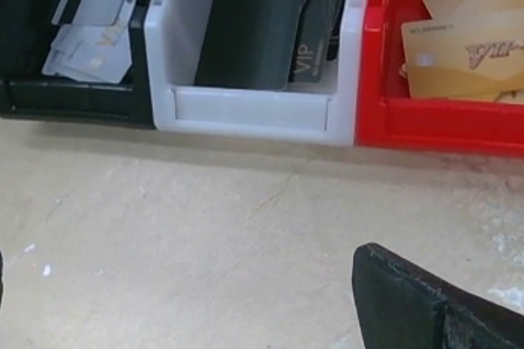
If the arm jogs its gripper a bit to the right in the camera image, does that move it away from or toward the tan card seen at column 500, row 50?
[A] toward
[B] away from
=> A
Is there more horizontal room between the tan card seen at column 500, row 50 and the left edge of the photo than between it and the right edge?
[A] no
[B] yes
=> B
